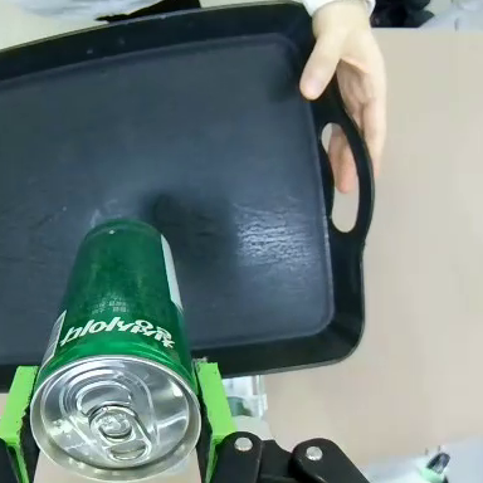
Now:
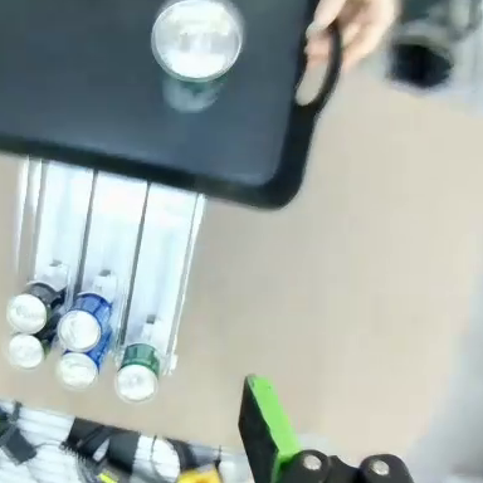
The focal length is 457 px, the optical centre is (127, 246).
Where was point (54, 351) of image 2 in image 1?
hidden
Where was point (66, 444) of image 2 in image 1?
out of view
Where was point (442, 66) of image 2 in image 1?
[420, 4]
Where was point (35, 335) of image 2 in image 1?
hidden
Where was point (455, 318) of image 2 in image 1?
out of view
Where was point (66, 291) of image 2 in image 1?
hidden
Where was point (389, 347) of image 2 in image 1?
[480, 312]
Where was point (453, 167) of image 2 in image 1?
out of view
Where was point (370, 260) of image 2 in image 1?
[438, 228]
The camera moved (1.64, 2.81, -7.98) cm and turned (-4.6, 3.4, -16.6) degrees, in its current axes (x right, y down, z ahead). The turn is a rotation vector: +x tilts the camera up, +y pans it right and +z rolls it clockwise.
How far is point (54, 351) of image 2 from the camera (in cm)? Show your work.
Match in image 1: hidden, so can't triangulate
Estimated depth ≈ 69.1 cm
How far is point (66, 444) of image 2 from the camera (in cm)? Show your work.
Match in image 1: out of view, so can't triangulate
Estimated depth ≈ 85.2 cm
